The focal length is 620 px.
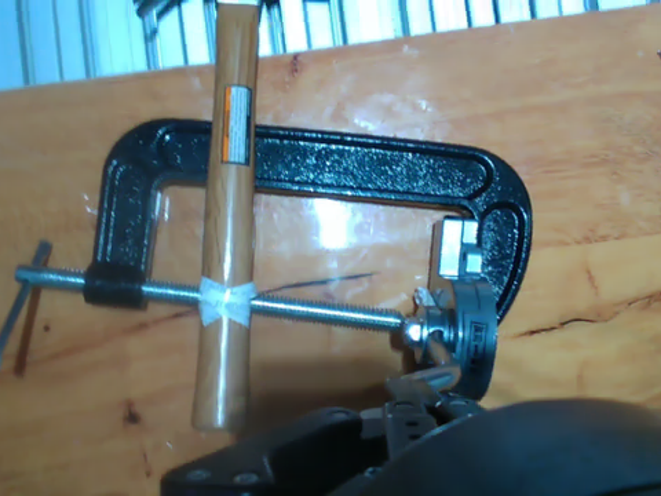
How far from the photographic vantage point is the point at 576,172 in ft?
1.46

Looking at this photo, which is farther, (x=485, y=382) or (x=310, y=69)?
(x=310, y=69)

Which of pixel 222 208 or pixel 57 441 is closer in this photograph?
pixel 222 208

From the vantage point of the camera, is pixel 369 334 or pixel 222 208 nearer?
pixel 222 208

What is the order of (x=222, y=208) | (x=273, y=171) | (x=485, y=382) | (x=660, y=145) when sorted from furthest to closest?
(x=660, y=145), (x=273, y=171), (x=222, y=208), (x=485, y=382)

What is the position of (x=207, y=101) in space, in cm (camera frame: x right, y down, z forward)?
(-8.7, -10.4, 43.8)

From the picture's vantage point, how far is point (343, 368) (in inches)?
17.18

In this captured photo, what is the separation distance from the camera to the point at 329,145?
0.42m

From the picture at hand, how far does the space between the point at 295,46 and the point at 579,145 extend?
212 mm

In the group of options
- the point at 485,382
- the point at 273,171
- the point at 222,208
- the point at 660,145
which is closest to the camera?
the point at 485,382

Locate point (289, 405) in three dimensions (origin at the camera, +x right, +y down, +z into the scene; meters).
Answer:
(-0.028, 0.110, 0.435)

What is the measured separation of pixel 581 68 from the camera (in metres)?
0.45

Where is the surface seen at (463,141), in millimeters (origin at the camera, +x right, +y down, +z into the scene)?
(93, -75, 443)

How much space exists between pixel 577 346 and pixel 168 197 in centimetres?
30.4

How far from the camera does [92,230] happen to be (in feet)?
1.42

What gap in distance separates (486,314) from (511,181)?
11.7cm

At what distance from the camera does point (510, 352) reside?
441 mm

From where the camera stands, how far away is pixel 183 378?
1.415ft

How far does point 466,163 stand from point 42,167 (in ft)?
0.97

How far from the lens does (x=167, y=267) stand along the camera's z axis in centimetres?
43.3

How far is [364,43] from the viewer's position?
443 mm

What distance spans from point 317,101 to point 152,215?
0.14m

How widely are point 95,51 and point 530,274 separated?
34.6 cm
